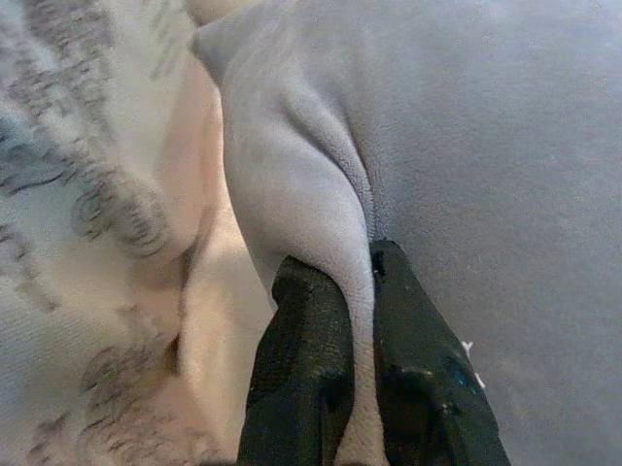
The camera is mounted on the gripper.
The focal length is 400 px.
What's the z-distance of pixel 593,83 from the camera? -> 9.9 cm
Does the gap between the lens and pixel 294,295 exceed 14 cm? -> no
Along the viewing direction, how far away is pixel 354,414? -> 6.7 cm
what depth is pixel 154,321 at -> 24.2 cm
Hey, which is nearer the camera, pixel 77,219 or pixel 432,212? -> pixel 432,212
